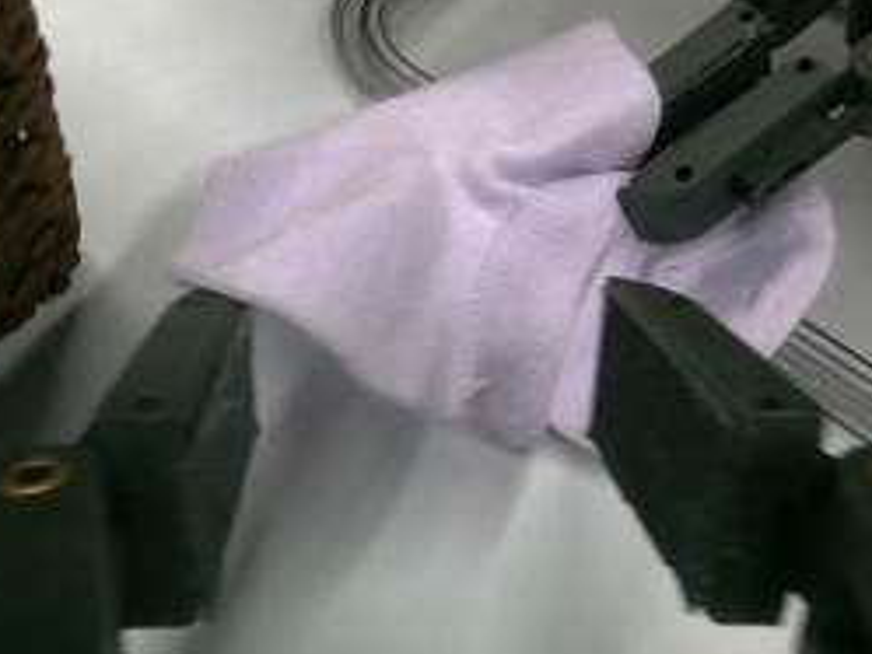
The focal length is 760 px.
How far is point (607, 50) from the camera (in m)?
0.134
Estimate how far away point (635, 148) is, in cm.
13.1
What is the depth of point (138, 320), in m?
0.137
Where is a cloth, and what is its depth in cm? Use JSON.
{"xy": [421, 229], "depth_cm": 10.4}
